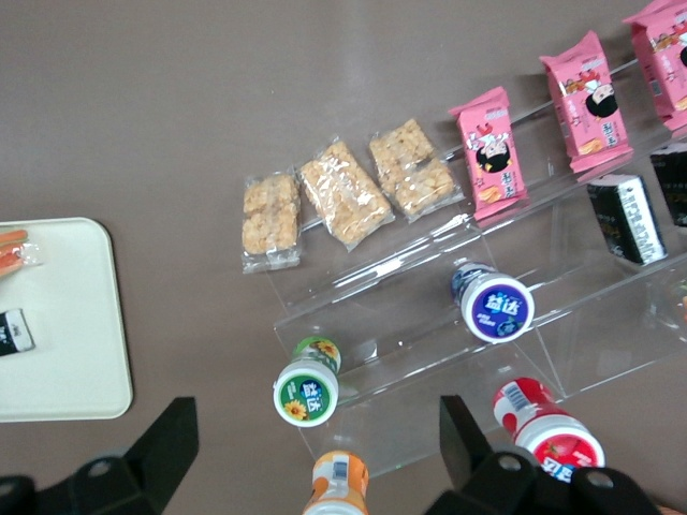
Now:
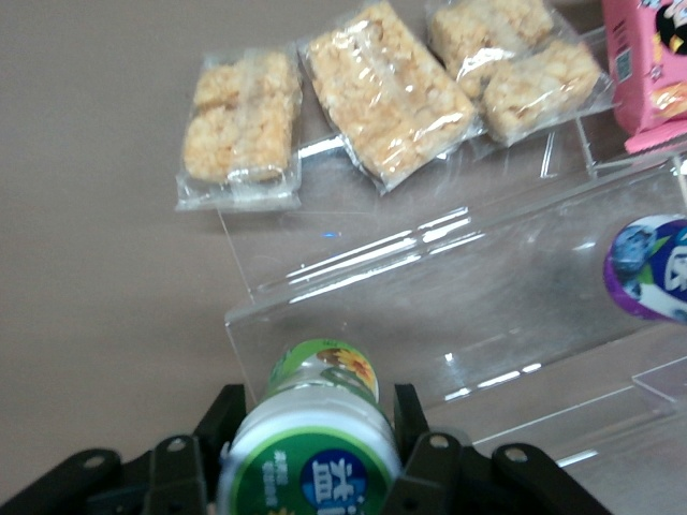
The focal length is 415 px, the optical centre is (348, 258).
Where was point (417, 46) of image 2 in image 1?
[358, 170]
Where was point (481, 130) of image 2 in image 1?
[394, 217]
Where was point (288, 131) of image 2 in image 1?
[294, 225]
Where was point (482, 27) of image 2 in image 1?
[393, 154]
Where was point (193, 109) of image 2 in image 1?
[244, 215]
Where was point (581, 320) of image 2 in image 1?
[445, 313]
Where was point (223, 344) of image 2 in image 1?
[273, 333]
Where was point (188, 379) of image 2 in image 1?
[256, 353]
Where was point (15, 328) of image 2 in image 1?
[162, 333]
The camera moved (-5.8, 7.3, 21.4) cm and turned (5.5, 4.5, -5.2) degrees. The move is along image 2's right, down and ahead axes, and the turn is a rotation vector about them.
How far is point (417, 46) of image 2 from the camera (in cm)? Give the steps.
Match in image 1: (358, 170)
Lens distortion: small
With the camera's turn undone = (358, 170) rotated by (-5.5, -4.5, 5.2) degrees = (332, 211)
Parallax in y = 211 - 46 = 165 px
Pixels from centre = 211 - 258 = -47 px
Depth = (focal length × move down - pixels from centre × move ahead) / parallax = (415 × 7.3 - (-47) × 21.4) / 165 = (3029.5 - (-1005.8)) / 165 = 4035.3 / 165 = 24.5 cm
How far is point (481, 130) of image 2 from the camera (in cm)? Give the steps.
Match in image 1: (394, 217)
Lens distortion: small
With the camera's turn undone = (394, 217) rotated by (-5.5, -4.5, 5.2) degrees = (363, 260)
Parallax in y = 260 - 130 = 130 px
Pixels from centre = 260 - 258 = 2 px
Depth = (focal length × move down - pixels from centre × move ahead) / parallax = (415 × 7.3 - 2 × 21.4) / 130 = (3029.5 - 42.8) / 130 = 2986.7 / 130 = 23.0 cm
